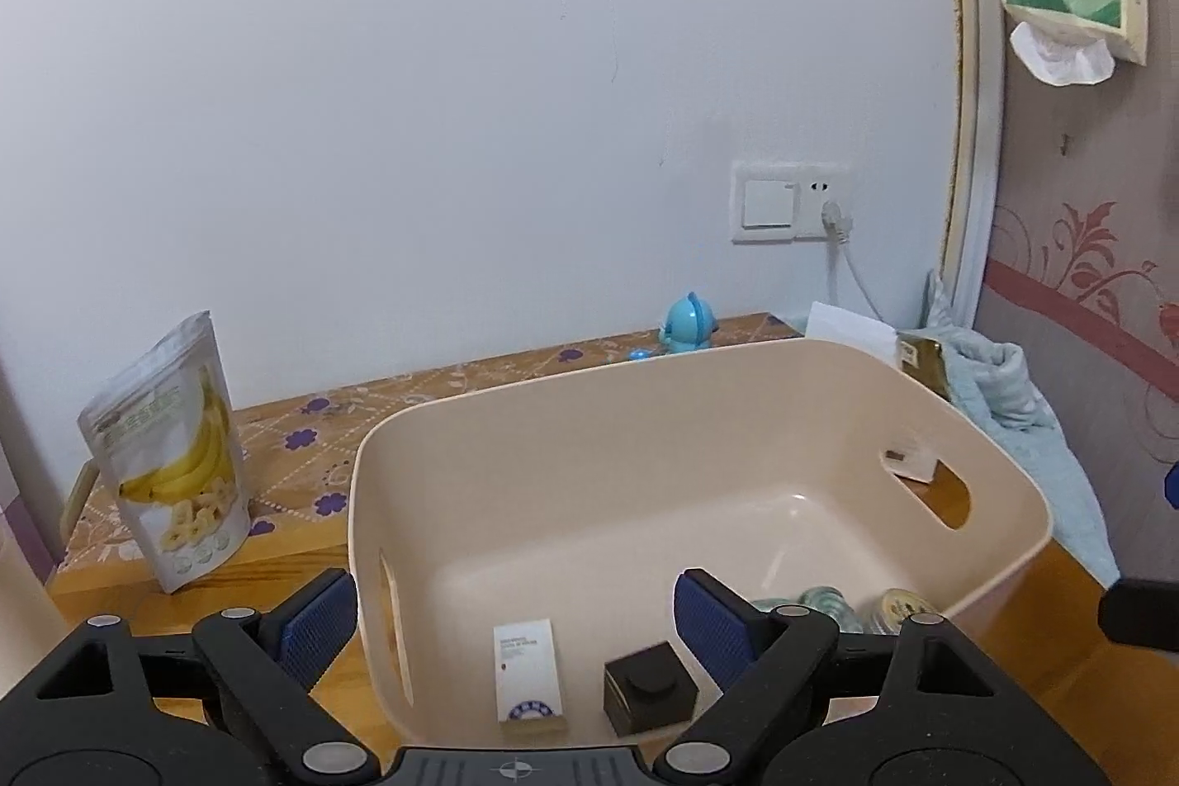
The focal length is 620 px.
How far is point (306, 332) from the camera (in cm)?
55.4
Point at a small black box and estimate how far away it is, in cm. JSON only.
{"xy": [651, 688], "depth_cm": 24.0}
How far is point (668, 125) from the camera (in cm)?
53.9
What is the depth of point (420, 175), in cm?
50.8
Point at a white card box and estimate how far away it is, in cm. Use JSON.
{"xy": [529, 672], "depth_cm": 28.8}
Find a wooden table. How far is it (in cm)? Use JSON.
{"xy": [288, 552], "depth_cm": 39.7}
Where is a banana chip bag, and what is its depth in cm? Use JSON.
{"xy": [177, 461], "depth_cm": 34.5}
